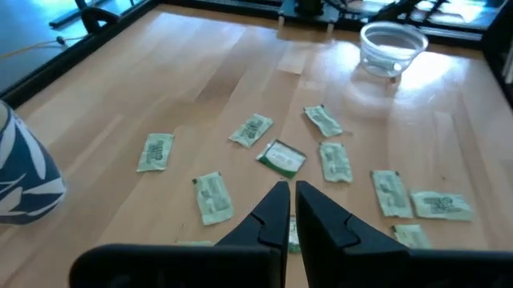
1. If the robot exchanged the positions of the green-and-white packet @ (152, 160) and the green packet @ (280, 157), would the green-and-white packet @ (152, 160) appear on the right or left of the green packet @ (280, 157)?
right
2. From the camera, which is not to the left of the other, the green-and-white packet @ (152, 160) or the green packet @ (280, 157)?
the green packet
